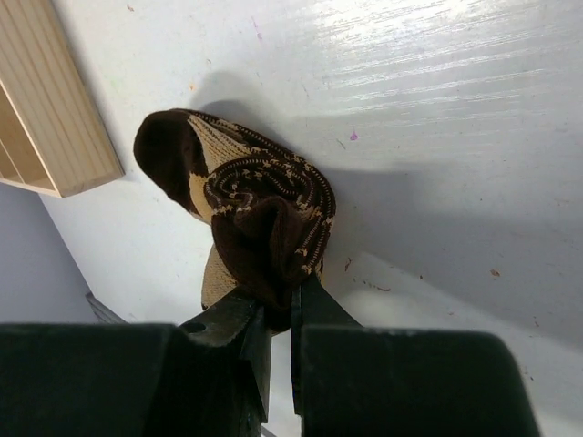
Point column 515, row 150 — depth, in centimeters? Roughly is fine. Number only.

10

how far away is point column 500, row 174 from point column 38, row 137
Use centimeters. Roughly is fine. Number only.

28

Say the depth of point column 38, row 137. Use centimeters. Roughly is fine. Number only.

25

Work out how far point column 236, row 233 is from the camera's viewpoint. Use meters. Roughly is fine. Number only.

0.12

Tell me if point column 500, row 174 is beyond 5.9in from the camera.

no

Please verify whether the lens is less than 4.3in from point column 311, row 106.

no

